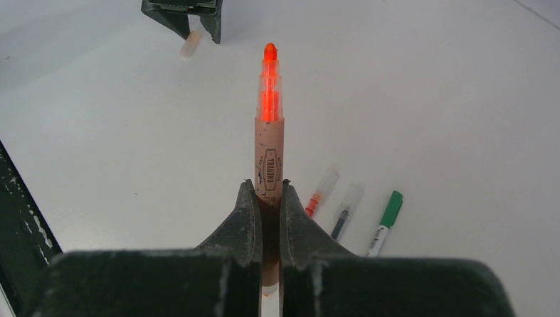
Question: which is nearer, point x=208, y=159 or point x=186, y=294
Format: JSON
Answer: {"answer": "point x=186, y=294"}

Question: What distance separates point x=302, y=189 from the camera, in centimetres? Format: JSON
Answer: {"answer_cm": 33.2}

Question: Camera-to-point x=309, y=70 range, in centimetres? Format: JSON
Answer: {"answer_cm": 40.0}

